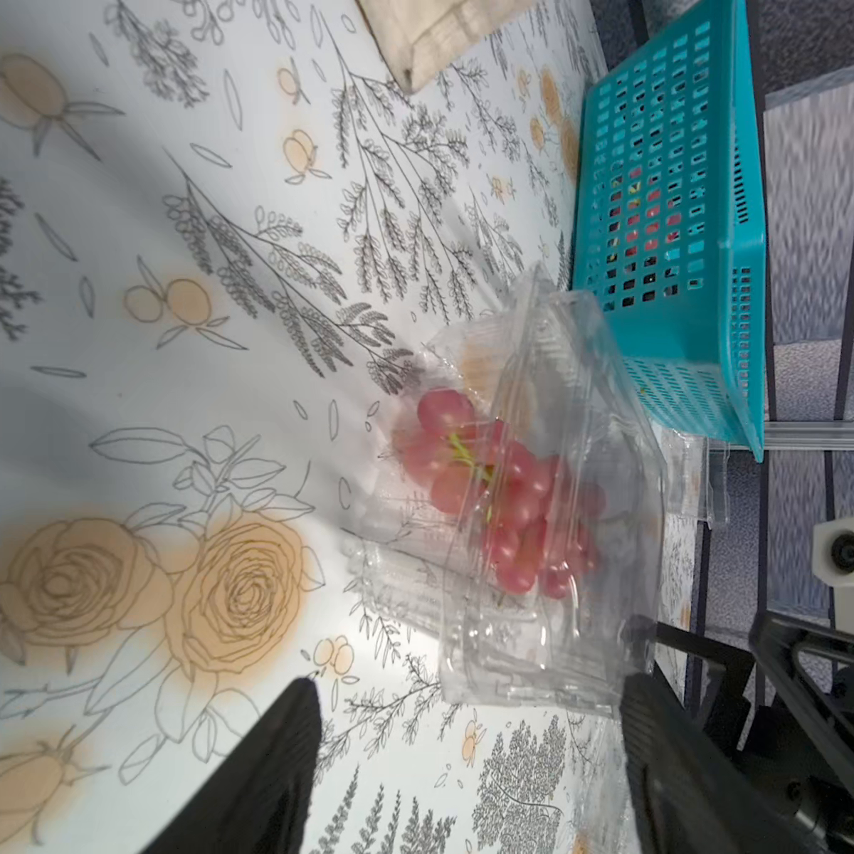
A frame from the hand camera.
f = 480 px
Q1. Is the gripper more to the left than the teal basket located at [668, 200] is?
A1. Yes.

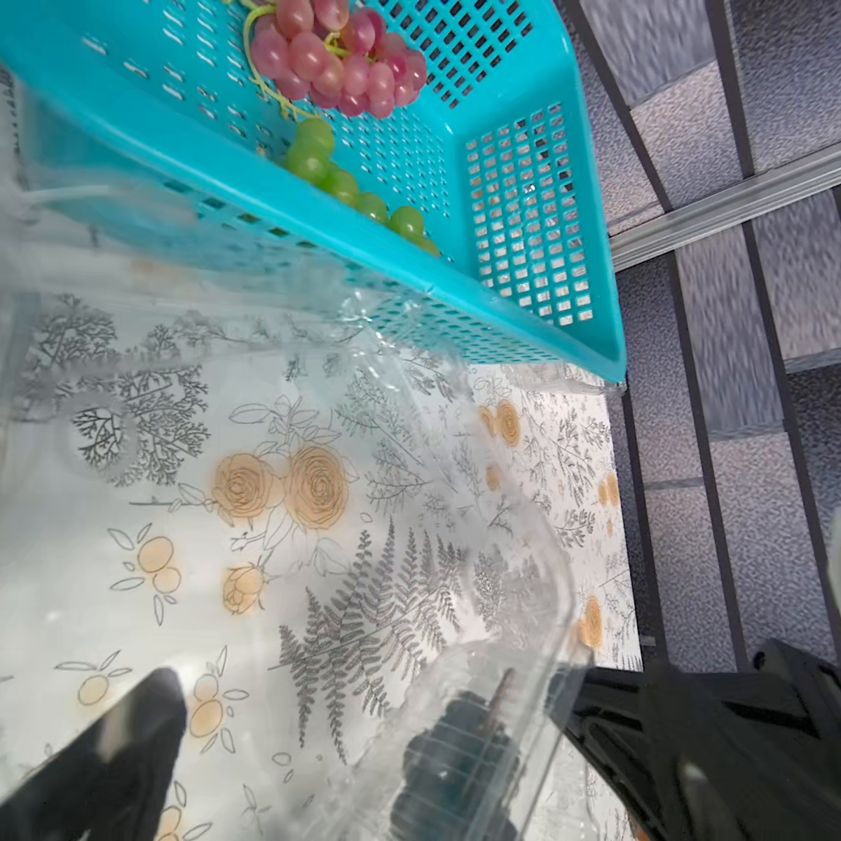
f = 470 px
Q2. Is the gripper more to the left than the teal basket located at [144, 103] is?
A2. No.

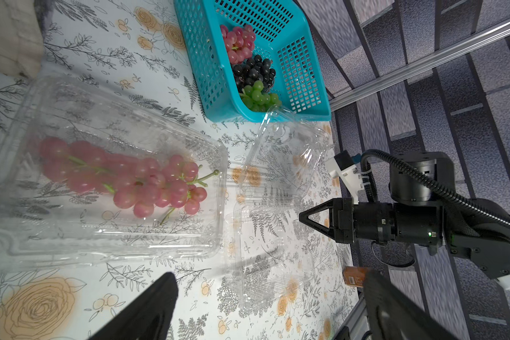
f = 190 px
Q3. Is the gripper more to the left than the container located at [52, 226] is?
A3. No.

